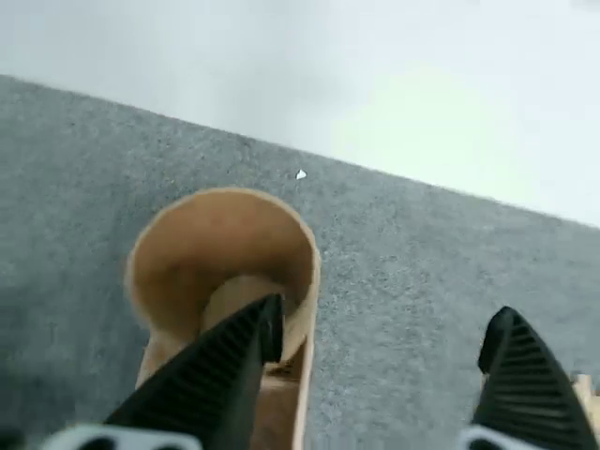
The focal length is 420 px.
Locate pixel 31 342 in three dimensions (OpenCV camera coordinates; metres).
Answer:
(-0.230, 0.096, 0.348)

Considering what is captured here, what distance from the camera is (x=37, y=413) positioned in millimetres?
320

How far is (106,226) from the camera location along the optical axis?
0.406 metres

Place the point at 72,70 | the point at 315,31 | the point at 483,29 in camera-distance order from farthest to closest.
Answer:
1. the point at 72,70
2. the point at 315,31
3. the point at 483,29

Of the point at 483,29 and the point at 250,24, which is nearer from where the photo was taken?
the point at 483,29

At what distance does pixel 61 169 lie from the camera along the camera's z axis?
448mm

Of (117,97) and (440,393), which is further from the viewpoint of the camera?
(117,97)

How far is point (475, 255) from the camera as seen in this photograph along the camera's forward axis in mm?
397

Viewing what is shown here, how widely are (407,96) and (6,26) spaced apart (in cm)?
43.9

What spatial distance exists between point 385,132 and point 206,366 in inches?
13.91

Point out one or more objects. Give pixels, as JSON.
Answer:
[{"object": "cups", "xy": [220, 244]}]

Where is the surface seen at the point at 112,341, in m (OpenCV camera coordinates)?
(-0.162, 0.095, 0.347)

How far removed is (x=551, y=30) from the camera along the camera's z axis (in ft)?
0.953

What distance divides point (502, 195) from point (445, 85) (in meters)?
0.140

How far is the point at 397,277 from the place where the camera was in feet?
1.264

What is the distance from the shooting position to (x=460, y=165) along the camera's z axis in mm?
414

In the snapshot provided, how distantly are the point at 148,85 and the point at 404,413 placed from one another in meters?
0.413

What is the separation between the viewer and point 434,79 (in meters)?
0.351
